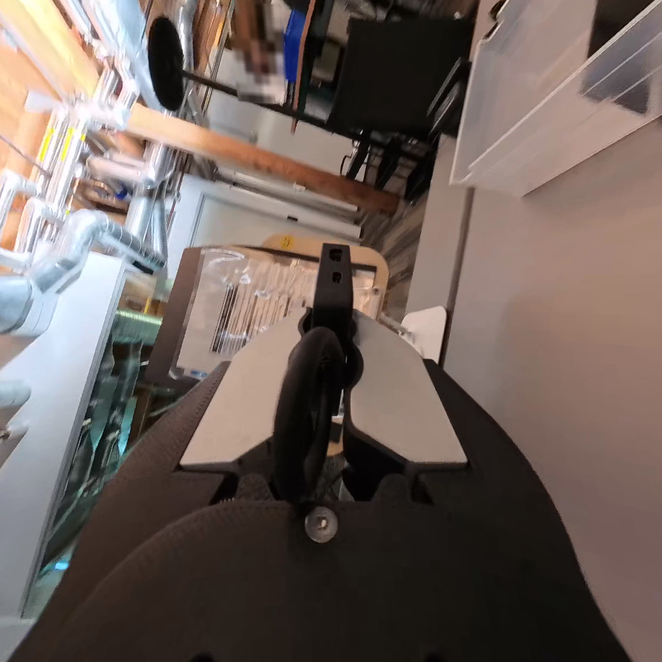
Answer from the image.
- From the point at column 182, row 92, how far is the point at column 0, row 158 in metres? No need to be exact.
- approx. 1.9 m
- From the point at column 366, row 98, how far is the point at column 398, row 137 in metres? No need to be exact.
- approx. 1.7 m
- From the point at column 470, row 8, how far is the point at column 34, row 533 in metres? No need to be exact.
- approx. 5.7 m
